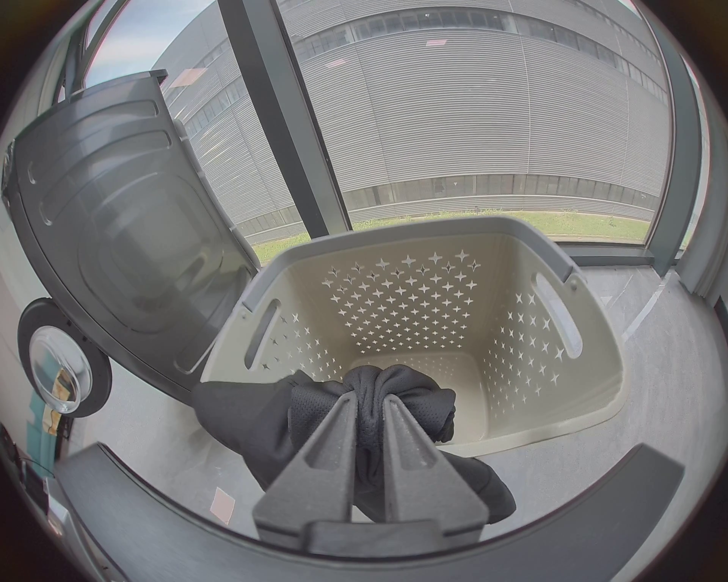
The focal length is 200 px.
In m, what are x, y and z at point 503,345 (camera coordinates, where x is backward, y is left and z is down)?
(-0.289, -0.240, 0.093)

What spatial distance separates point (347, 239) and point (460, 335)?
0.319 metres

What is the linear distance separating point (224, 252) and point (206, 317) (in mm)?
158

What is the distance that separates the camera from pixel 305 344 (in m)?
0.342

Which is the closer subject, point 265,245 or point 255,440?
point 255,440

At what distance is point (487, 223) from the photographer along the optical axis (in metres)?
0.228

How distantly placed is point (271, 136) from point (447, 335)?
2.055 ft

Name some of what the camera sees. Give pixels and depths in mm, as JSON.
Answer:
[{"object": "cloth", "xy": [251, 412], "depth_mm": 100}, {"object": "basket", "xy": [424, 231], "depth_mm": 257}]

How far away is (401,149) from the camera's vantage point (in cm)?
48.0

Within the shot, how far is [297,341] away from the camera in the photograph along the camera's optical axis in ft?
1.058

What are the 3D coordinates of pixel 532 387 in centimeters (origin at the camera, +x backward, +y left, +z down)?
(-19.3, -22.1, 12.6)

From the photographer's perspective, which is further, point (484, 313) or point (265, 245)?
point (265, 245)

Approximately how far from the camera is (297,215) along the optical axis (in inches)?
26.85

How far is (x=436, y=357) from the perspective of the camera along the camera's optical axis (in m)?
0.458

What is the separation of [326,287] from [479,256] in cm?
25.1

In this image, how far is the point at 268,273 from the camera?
272mm

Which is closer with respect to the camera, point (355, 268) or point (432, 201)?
point (355, 268)

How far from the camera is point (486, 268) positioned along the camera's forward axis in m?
0.269
